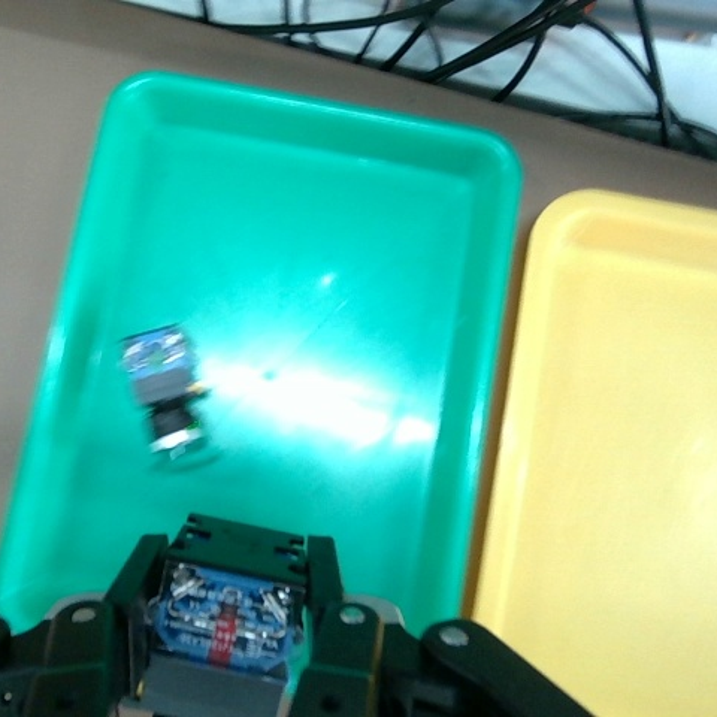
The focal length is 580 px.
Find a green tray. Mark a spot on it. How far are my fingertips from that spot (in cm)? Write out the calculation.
Where the fingertips would meet: pixel (239, 571), depth ≈ 16.4 cm
Green tray: pixel (324, 242), depth ≈ 36.1 cm
Forward = object depth - fingertip depth = 36.1 - 16.4 = 19.7 cm
Right of the fingertips ≈ 4.1 cm
Down from the fingertips ≈ -13.4 cm
Straight-line distance = √(forward² + right² + down²) = √(19.7² + 4.1² + (-13.4)²) = 24.2 cm
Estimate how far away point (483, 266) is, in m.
0.344
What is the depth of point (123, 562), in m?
0.337
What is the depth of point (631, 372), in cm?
35.1
